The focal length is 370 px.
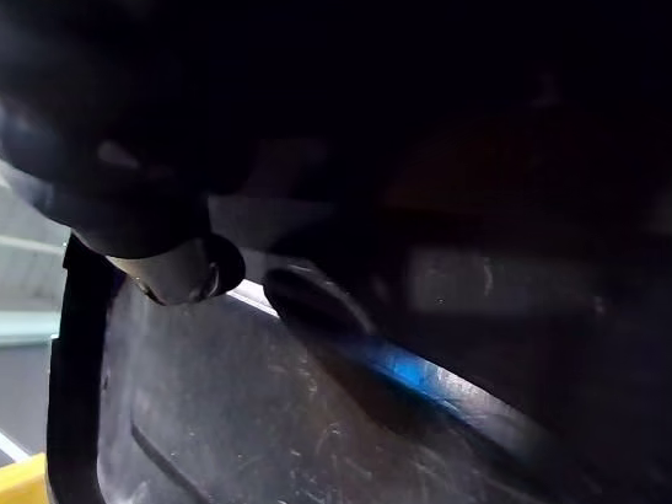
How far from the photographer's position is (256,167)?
0.304ft

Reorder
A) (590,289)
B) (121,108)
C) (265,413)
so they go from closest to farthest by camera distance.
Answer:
(121,108) < (590,289) < (265,413)

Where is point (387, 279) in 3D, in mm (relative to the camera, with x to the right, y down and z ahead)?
(12, 6, 89)

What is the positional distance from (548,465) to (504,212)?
5.2 centimetres

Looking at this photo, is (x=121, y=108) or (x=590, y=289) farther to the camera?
(x=590, y=289)

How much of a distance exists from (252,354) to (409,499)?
0.171ft

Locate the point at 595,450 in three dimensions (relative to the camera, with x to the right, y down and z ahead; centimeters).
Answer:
(5.0, 3.8, 7.5)

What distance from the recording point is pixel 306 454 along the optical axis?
0.097m

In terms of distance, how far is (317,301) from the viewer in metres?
0.094

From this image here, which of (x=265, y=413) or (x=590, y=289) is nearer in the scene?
(x=590, y=289)

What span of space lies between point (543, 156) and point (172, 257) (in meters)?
0.075

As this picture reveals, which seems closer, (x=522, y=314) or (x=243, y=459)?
(x=522, y=314)

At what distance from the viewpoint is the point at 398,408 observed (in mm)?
86

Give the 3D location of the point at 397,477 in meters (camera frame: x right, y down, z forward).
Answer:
(0.014, 0.052, 0.087)

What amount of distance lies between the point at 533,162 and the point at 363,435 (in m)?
0.071

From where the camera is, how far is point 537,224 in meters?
0.078

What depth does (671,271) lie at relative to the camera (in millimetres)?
71

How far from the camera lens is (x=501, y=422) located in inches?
3.16

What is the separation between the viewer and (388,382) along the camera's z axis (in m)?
0.087

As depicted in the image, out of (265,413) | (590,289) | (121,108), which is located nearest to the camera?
(121,108)

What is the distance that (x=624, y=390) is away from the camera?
0.240 feet

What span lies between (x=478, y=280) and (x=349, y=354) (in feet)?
0.113
